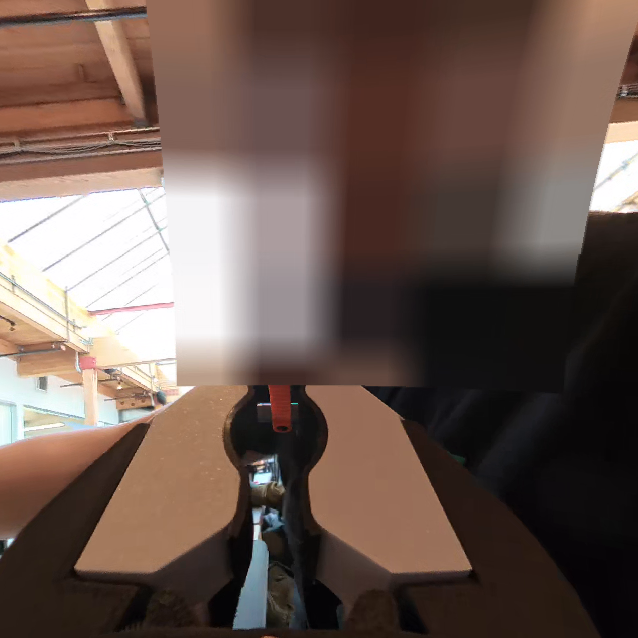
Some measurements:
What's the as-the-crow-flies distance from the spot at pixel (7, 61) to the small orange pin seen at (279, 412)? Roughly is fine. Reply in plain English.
The distance is about 3547 millimeters.
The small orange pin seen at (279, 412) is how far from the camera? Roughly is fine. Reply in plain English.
Roughly 118 millimeters.
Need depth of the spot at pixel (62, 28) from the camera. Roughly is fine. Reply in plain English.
Close to 2537 millimeters.
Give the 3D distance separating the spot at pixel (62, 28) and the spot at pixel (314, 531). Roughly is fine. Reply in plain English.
Somewhere around 3371 millimeters.
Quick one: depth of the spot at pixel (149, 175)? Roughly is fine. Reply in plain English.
The camera is 2934 millimeters from the spot at pixel (149, 175).
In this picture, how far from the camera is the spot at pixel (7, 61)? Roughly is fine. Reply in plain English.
That's 2615 millimeters.
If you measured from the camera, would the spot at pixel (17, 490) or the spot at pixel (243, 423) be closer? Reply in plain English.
Closer: the spot at pixel (243, 423)
